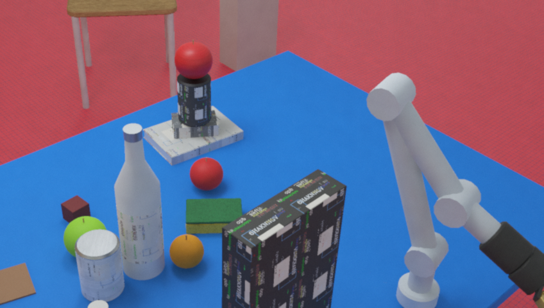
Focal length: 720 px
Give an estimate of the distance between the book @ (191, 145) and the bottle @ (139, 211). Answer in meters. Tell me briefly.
Roughly 0.42 m.
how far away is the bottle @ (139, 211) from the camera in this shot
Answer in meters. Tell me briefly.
Its depth is about 1.20 m.
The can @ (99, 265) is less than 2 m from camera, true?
Yep
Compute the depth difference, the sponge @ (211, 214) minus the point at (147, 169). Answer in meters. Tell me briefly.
The sponge @ (211, 214) is 0.21 m farther back.
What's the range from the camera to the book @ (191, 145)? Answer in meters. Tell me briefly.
About 1.60 m from the camera.
